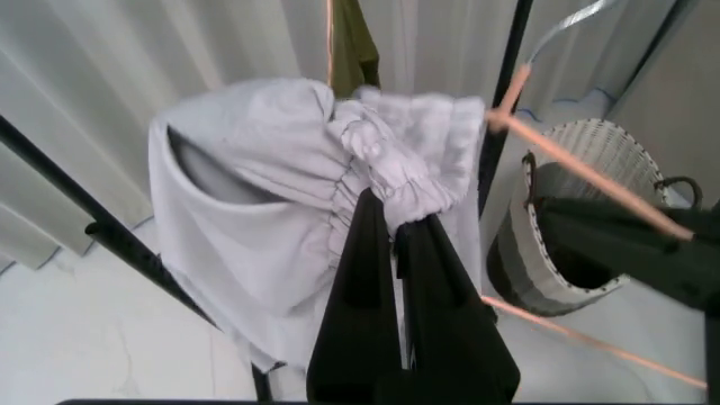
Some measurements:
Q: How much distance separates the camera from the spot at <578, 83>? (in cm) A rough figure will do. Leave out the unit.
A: 165
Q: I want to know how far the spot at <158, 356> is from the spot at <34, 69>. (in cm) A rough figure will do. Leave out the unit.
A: 90
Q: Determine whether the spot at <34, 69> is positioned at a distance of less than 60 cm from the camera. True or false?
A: False.
